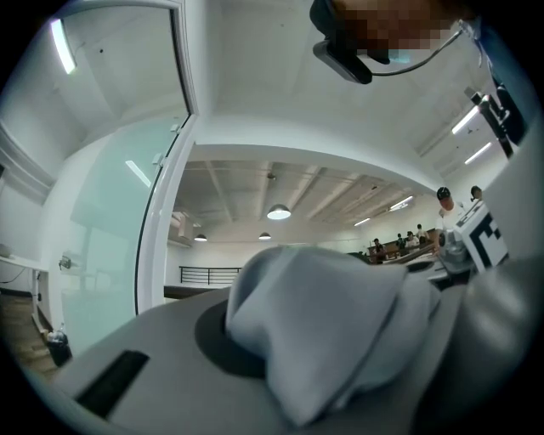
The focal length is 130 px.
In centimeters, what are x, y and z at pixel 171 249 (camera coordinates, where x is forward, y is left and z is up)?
(515.6, 479.3, -155.4)

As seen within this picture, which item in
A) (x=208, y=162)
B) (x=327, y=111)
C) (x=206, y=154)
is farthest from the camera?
(x=208, y=162)

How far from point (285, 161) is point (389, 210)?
661.9 centimetres

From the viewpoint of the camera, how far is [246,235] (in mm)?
6620

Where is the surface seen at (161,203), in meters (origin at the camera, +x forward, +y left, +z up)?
(0.615, 0.645, 0.081)

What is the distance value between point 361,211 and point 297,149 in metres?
7.03

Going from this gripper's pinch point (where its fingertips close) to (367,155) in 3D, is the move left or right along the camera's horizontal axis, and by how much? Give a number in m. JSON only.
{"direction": "right", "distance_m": 1.295}

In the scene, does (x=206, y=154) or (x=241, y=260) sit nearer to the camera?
(x=206, y=154)

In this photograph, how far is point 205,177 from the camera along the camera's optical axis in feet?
11.29

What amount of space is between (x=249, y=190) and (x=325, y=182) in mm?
2759

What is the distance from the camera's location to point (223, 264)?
6011 mm

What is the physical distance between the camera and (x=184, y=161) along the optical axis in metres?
0.83

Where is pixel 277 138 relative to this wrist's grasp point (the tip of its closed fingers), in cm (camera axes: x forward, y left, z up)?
(105.9, -5.8, 84.2)

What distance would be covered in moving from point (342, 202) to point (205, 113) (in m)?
6.10

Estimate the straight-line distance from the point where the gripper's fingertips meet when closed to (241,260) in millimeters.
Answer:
6678

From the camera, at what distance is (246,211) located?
5932 millimetres

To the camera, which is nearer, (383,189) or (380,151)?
(380,151)

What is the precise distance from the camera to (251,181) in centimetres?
396.7

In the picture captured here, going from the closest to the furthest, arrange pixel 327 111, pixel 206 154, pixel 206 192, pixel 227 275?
pixel 206 154 < pixel 327 111 < pixel 206 192 < pixel 227 275

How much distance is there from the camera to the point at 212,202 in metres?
4.74

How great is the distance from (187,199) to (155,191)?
4.50 m

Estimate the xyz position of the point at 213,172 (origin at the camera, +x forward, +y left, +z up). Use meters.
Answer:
(3.072, 1.489, 1.178)

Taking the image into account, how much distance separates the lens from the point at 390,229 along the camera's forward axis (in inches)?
205.20

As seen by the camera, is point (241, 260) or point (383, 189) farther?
point (241, 260)

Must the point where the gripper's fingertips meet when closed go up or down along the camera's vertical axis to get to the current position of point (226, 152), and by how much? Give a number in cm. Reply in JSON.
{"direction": "up", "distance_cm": 67.8}

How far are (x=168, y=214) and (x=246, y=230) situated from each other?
19.952 ft

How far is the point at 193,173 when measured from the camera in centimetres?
318.6
